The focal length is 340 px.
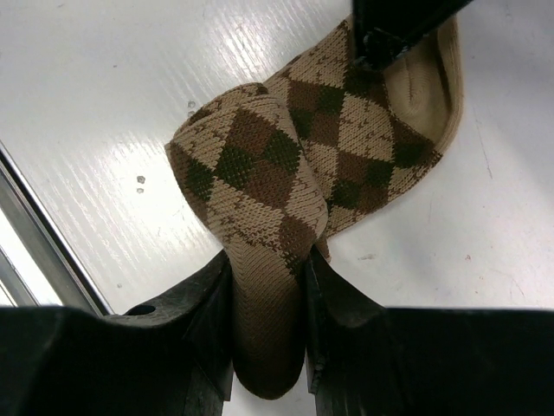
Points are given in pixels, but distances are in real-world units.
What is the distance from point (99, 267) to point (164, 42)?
0.111 meters

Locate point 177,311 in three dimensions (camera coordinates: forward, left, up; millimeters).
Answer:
(75, 24, -23)

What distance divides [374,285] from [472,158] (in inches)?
3.06

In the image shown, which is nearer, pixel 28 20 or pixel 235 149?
pixel 235 149

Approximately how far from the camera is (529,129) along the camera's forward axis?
0.539ft

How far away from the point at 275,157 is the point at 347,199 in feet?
0.178

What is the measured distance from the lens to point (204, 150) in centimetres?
11.3

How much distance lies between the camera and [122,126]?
0.523 ft

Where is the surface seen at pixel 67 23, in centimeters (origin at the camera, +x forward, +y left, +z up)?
(15.9, 10.3, 8.6)

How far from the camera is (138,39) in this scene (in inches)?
6.30

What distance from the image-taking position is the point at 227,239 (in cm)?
11.2

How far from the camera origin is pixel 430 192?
6.41 inches

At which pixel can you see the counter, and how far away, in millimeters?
[104, 104], 159 millimeters

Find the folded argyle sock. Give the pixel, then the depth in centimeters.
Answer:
(286, 173), 11.1 centimeters

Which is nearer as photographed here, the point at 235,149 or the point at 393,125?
the point at 235,149

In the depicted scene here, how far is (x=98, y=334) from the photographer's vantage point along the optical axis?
0.130 ft

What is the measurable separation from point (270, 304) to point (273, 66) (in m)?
0.111

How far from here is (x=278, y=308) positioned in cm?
10.9

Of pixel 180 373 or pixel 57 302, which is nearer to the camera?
pixel 180 373
